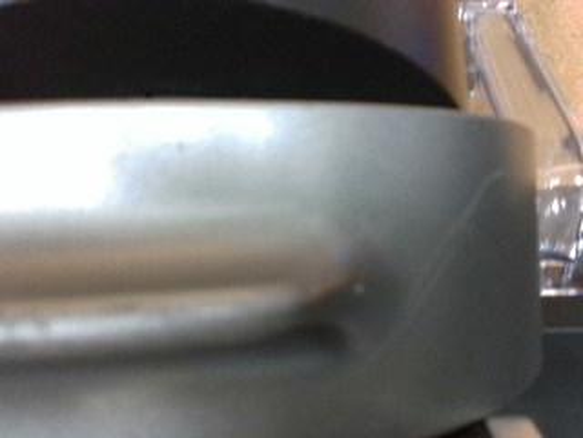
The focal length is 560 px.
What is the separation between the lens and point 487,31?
10.13 inches

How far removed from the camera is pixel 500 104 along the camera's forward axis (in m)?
0.222

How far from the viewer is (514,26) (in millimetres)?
258

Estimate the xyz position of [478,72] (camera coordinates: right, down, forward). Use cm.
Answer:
(7.6, -6.2, 23.9)

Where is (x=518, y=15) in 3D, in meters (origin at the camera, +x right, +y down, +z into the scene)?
(0.102, -0.095, 0.264)

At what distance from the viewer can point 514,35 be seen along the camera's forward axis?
253 mm

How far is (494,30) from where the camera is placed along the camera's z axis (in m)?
0.257

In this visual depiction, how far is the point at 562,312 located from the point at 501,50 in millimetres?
119

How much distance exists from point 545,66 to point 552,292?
0.315 ft

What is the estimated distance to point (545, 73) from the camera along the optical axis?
9.01 inches

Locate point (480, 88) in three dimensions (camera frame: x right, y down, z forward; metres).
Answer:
(0.075, -0.054, 0.234)

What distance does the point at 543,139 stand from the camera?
207mm

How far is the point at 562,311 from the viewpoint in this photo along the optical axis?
19.3cm

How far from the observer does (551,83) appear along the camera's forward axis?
225 millimetres
